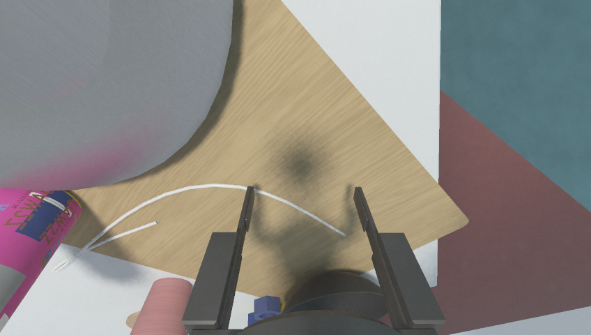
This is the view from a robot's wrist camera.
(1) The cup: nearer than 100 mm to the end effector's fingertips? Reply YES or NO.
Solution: NO
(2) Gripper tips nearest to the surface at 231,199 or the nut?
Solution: the surface at 231,199
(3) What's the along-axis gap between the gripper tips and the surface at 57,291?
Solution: about 24 mm
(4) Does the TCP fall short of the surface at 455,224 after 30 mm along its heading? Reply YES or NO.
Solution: YES
